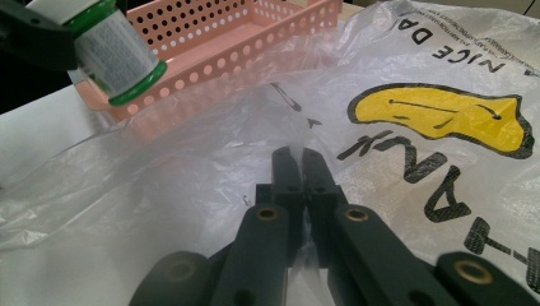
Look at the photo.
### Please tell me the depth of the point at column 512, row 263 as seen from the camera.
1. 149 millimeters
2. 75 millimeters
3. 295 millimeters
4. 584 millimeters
1

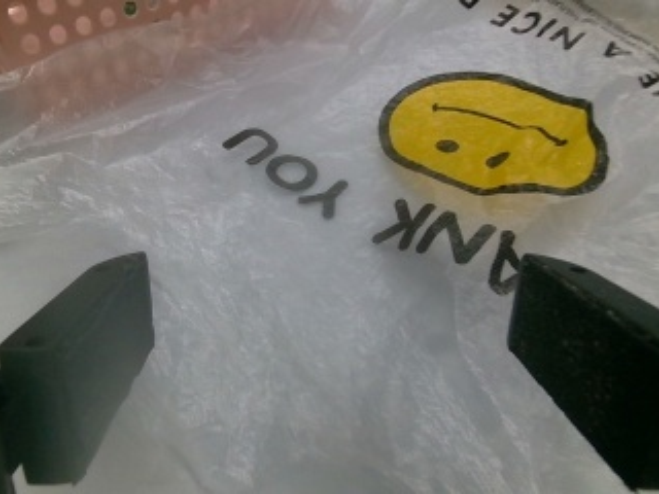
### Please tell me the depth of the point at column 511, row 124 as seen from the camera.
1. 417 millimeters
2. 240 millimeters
2

